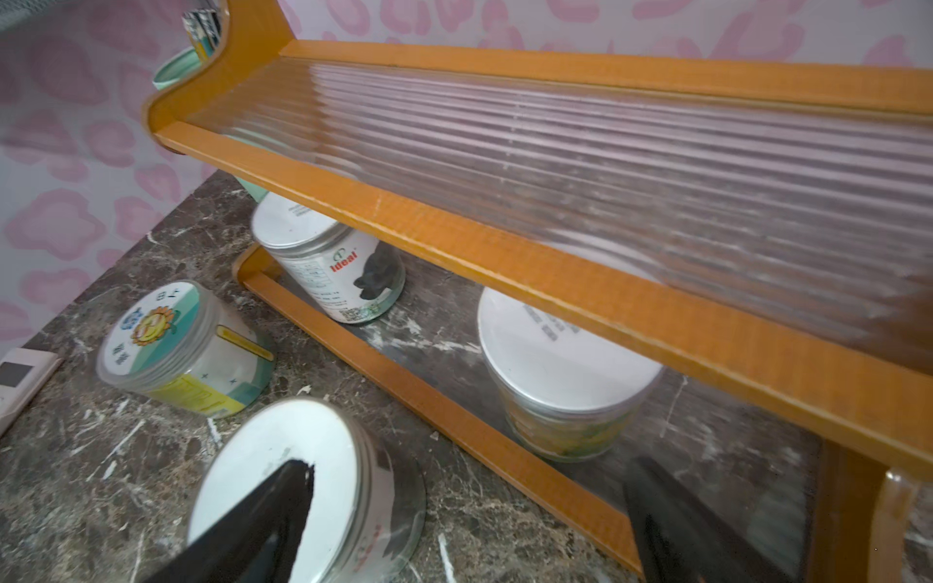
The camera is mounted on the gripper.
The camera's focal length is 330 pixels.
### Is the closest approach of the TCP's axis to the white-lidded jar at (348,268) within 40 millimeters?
No

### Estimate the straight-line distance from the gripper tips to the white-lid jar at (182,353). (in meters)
0.25 meters

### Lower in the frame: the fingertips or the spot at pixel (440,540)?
The spot at pixel (440,540)

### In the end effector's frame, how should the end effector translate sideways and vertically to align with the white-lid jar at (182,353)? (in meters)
0.20 meters to the left, 0.05 meters down

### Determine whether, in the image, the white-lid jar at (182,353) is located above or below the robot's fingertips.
Above

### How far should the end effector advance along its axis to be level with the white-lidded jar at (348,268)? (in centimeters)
17 centimeters

